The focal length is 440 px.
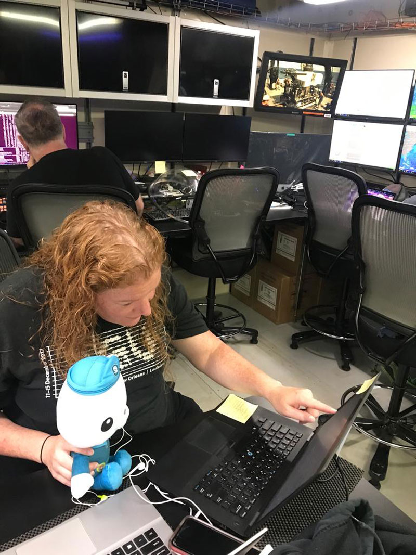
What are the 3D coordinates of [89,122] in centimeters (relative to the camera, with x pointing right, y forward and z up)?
(-75, 277, 98)

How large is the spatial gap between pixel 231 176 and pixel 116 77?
0.98 metres

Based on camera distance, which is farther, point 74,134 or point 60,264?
point 74,134

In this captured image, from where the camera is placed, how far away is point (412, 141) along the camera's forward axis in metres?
2.99

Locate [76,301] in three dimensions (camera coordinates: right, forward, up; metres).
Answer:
(-0.25, 0.84, -0.05)

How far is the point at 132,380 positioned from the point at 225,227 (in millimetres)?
1520

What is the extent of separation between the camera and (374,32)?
332 cm

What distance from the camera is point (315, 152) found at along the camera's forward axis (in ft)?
11.2

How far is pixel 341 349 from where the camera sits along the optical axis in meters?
2.69

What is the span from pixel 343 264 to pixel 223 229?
0.73 m

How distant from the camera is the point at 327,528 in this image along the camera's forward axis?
2.04 feet

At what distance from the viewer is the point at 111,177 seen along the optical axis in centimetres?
219

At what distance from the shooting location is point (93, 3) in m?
2.44

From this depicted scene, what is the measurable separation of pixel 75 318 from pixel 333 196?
187 cm

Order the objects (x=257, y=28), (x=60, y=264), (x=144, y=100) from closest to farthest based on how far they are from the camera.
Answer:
(x=60, y=264) < (x=144, y=100) < (x=257, y=28)

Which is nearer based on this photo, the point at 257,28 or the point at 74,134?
the point at 74,134

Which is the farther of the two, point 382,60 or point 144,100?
point 382,60

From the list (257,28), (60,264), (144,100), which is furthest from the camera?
(257,28)

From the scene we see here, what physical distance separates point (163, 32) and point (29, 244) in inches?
60.1

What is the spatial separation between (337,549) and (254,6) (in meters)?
3.26

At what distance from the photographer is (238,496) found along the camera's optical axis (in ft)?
2.59

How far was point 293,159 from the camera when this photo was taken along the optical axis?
3320 mm

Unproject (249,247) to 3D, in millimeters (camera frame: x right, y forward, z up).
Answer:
(240, 2545, 175)
